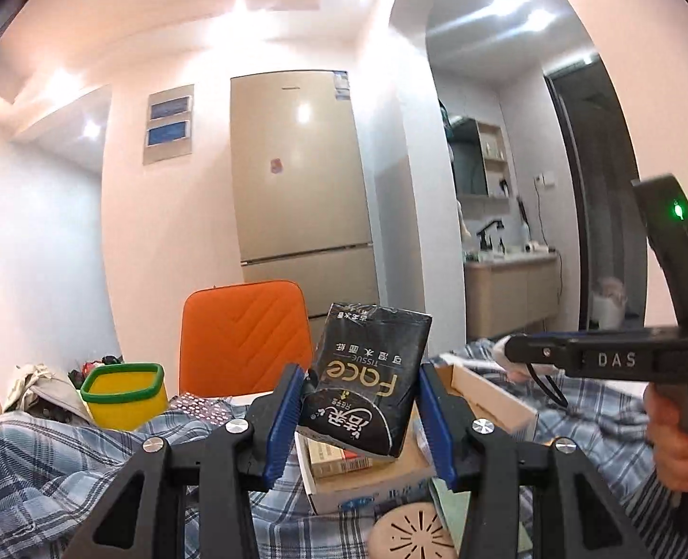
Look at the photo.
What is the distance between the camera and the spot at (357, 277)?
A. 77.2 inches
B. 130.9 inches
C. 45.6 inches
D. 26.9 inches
C

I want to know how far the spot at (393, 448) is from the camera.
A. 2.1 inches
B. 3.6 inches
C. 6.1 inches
B

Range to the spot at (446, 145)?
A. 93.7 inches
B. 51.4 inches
B

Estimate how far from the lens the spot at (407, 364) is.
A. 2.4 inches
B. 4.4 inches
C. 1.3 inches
B

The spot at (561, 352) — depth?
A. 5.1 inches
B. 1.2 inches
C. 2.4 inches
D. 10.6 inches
A

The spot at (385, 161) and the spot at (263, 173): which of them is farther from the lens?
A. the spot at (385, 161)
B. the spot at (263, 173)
A

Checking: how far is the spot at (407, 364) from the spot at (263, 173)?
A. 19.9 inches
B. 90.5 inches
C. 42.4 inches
C

